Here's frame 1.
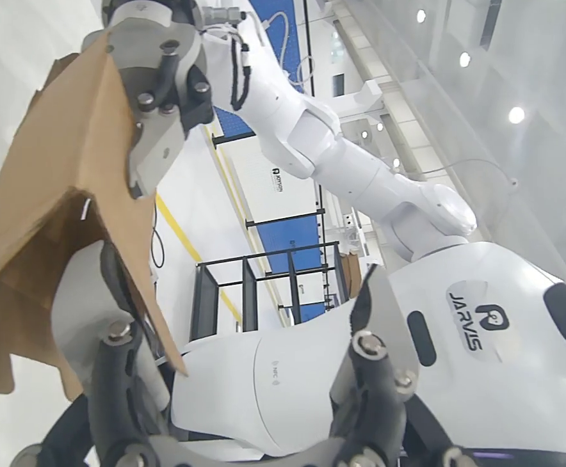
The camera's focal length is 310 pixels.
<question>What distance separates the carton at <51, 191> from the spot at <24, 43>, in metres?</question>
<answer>0.36 metres.</answer>
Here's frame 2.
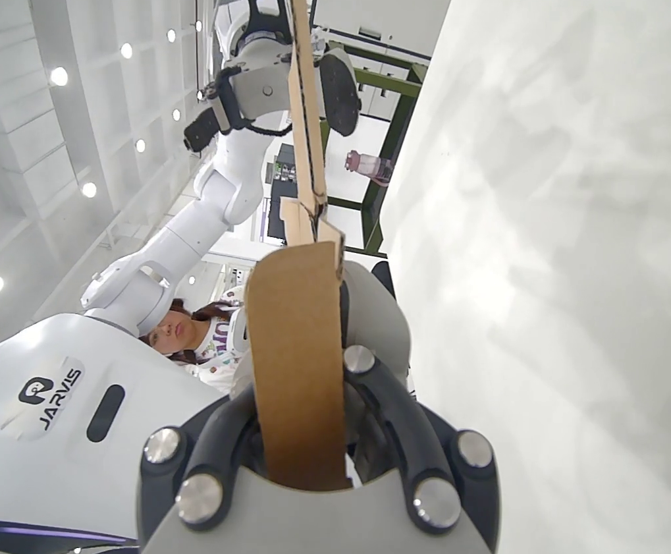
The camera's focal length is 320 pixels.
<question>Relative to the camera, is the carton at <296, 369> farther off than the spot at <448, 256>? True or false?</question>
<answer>False.</answer>
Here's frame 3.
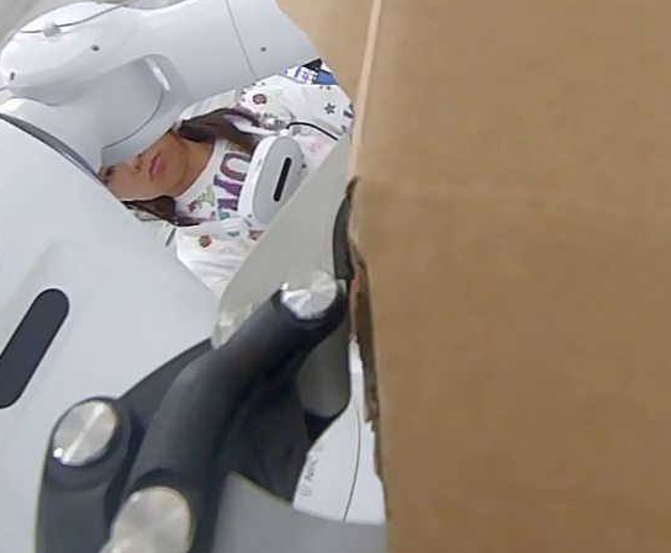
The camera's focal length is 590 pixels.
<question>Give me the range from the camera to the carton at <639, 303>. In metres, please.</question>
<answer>0.07 metres.</answer>
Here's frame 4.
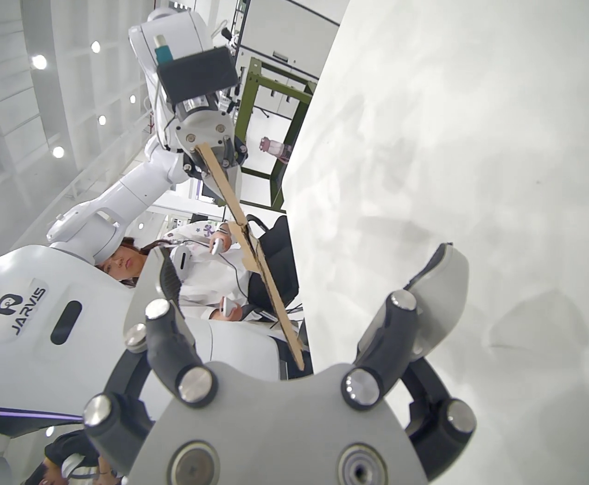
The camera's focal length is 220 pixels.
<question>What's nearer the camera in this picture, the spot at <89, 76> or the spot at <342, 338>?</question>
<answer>The spot at <342, 338>.</answer>
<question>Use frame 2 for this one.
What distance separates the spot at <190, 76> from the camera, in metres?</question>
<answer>6.13 metres.</answer>
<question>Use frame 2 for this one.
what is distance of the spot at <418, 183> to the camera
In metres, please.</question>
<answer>0.54 metres.</answer>
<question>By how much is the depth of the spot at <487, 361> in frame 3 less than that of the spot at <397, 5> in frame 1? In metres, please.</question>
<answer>5.42 metres.</answer>
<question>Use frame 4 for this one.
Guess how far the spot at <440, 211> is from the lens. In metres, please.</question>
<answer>0.21 metres.</answer>
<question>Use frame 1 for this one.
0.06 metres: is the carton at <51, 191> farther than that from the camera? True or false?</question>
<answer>True.</answer>
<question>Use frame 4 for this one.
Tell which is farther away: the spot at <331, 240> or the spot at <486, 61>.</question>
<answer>The spot at <331, 240>.</answer>
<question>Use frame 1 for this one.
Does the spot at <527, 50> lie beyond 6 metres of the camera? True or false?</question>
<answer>False.</answer>
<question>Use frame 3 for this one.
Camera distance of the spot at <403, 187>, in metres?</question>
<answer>0.07 metres.</answer>
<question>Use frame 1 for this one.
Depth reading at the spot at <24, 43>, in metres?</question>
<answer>0.31 metres.</answer>
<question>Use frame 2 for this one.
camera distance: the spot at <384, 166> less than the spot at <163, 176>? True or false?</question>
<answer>True.</answer>
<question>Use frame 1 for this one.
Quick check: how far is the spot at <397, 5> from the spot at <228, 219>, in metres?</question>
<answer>4.89 metres.</answer>
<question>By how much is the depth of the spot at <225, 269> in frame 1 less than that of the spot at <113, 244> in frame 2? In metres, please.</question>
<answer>2.33 metres.</answer>
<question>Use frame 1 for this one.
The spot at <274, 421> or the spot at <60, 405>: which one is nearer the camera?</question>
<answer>The spot at <60, 405>.</answer>
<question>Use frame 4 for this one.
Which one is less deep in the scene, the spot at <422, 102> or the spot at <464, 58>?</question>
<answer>The spot at <464, 58>.</answer>
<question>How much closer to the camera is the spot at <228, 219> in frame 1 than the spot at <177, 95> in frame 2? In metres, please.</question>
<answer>2.55 metres.</answer>
